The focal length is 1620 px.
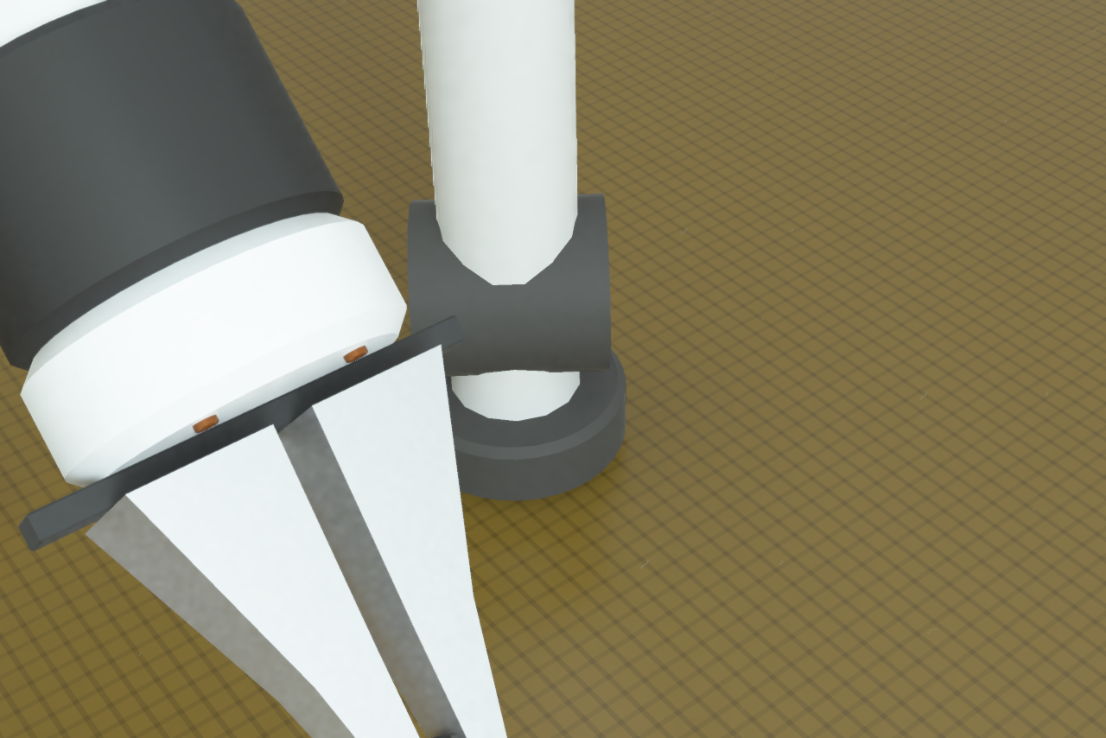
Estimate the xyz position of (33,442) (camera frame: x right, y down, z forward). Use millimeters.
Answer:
(-262, 37, 816)

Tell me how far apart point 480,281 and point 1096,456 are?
1.041 feet

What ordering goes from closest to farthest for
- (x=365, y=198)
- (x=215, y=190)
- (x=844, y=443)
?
1. (x=215, y=190)
2. (x=844, y=443)
3. (x=365, y=198)

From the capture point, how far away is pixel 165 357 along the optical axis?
29.1 centimetres

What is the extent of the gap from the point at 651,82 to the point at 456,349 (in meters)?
0.40

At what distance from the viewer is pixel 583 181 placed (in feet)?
3.22

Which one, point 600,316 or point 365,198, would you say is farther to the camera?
point 365,198

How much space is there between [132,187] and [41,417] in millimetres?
50

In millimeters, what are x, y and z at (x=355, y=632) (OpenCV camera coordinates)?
(-38, 51, 313)

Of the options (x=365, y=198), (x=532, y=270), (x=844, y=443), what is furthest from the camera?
(x=365, y=198)

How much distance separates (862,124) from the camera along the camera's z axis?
40.34 inches

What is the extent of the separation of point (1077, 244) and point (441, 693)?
0.69m

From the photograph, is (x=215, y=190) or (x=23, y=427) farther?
(x=23, y=427)

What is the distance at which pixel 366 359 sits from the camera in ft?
1.11

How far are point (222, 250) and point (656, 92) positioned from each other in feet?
2.59

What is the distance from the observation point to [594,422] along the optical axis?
76.6 cm

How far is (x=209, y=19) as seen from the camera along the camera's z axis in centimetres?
31.3

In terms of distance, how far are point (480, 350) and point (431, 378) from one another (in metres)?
0.40

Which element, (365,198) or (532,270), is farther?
(365,198)

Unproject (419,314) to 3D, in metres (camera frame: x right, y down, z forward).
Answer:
(-0.059, -0.024, 0.716)

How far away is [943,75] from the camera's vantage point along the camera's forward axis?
106.8 cm

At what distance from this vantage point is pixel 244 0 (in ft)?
3.85

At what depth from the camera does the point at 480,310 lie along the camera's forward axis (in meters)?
0.72
